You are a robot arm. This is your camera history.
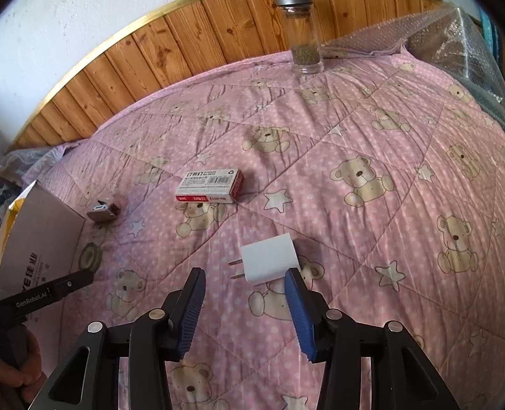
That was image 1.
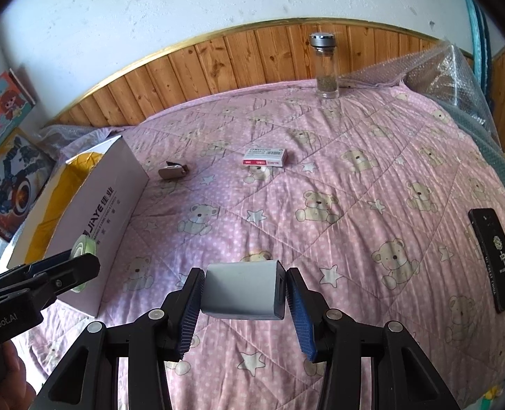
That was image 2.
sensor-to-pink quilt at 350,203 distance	27.9 cm
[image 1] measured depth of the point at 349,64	35.7 cm
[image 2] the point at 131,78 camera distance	56.6 cm
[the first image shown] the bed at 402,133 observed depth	21.7 cm
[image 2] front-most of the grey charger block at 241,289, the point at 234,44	the grey charger block at 241,289
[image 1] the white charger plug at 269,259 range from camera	15.9 cm
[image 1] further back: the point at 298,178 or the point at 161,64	the point at 161,64
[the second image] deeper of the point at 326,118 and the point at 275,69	the point at 275,69
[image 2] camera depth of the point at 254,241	27.0 cm
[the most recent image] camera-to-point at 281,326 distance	19.5 cm
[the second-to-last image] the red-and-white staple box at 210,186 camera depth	21.9 cm
